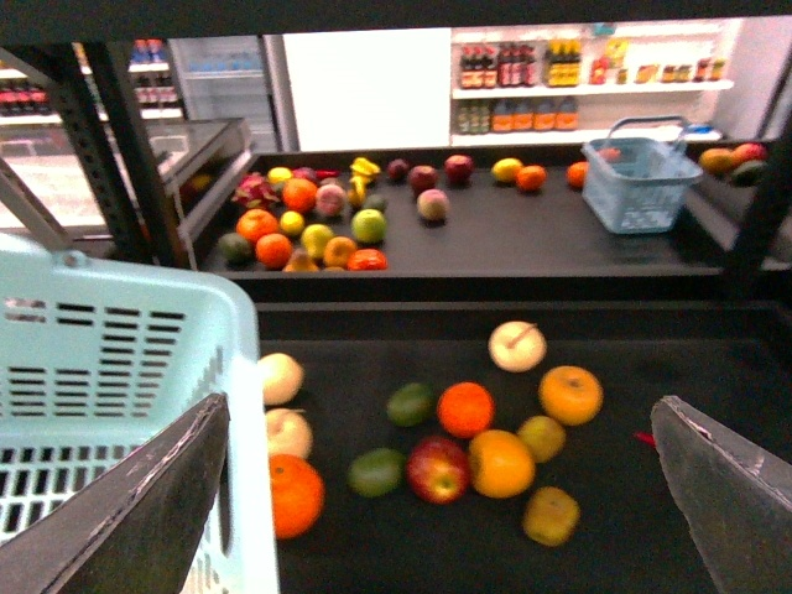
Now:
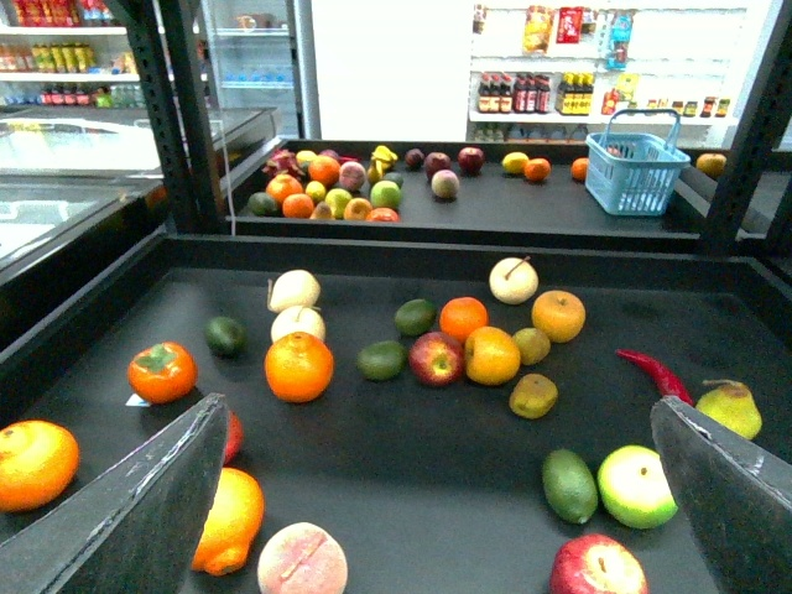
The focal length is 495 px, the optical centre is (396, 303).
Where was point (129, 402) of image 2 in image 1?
hidden
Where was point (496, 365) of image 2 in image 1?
[507, 479]
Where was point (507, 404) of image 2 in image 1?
[522, 526]
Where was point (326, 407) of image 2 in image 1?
[317, 542]
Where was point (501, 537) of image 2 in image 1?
out of view
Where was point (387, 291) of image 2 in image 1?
[378, 361]
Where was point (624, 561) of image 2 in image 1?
out of view
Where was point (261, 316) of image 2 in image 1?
hidden
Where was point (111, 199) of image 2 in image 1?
hidden
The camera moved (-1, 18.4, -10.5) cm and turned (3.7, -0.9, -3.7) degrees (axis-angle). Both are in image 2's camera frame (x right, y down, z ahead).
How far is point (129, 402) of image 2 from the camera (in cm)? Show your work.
Same point in image 1: hidden, so can't triangulate
Depth ~ 71.1 cm
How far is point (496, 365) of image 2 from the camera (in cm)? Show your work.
Same point in image 1: (507, 479)
Lens distortion: small
Corrected for the turn = (507, 479) rotated by (-3.7, 0.9, 3.7) degrees = (505, 524)
Shift in y = 524 - 365 = 159 px
Pixels from centre = 524 - 303 = 221 px
Depth = (focal length * move down - pixels from centre * move ahead) / shift = (495 * 18.4 - 221 * (-10.5)) / 159 = (9108 - (-2320.5)) / 159 = 11428.5 / 159 = 71.9 cm
